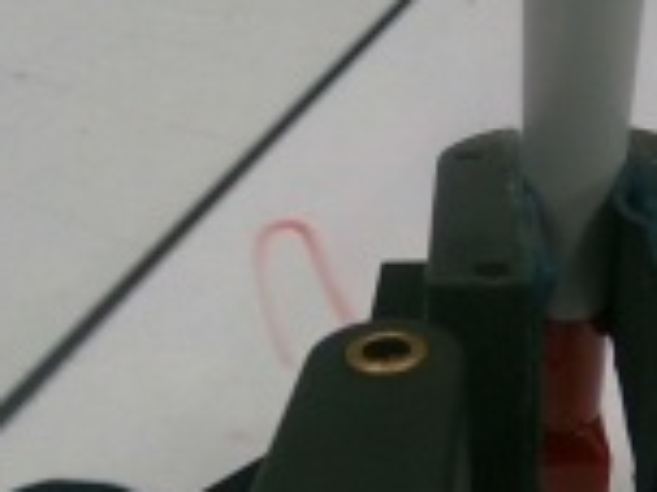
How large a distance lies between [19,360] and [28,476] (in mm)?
26

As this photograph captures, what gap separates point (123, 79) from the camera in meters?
0.217

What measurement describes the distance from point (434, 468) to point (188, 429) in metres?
0.090

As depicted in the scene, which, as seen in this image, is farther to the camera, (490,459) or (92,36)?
(92,36)

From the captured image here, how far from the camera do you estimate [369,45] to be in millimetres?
209

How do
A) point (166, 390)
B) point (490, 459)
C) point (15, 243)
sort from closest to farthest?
point (490, 459) < point (166, 390) < point (15, 243)

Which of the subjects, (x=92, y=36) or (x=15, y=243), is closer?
(x=15, y=243)

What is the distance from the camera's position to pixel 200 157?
196mm

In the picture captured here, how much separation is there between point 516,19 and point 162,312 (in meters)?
0.104

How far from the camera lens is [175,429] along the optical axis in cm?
14.8

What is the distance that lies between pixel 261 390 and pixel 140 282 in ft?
0.108

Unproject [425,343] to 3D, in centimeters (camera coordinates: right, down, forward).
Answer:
(0.8, 0.8, 7.8)

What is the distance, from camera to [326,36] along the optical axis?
219mm

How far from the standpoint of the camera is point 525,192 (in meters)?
0.099

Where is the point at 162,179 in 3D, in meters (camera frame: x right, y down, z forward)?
(-0.031, -0.013, 0.192)

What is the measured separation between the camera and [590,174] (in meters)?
0.097

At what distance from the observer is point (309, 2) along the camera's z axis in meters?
0.230

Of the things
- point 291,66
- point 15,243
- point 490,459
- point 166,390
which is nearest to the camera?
point 490,459

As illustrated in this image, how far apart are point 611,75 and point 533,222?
0.017m

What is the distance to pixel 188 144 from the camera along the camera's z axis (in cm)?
19.9

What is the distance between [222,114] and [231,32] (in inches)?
1.17

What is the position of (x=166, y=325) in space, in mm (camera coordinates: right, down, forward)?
(-26, 13, 163)
